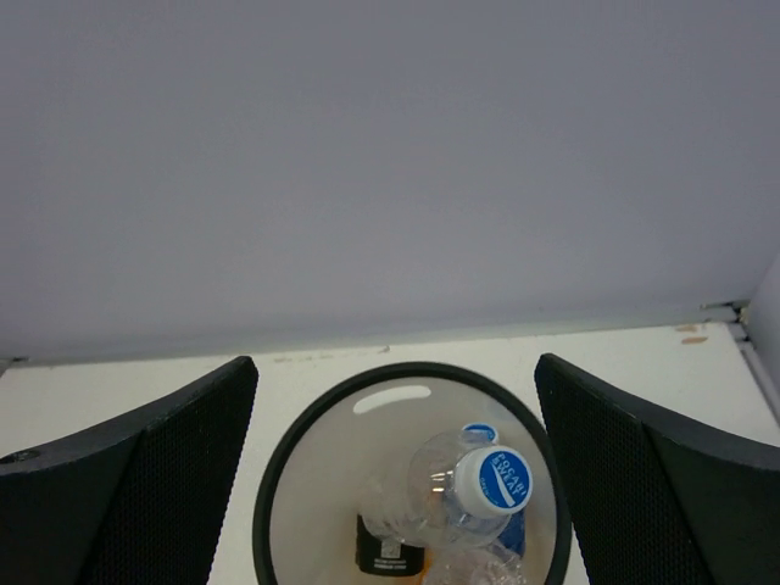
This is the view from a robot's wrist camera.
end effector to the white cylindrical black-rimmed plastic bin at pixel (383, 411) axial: 88 mm.
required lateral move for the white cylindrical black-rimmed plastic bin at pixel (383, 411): Left.
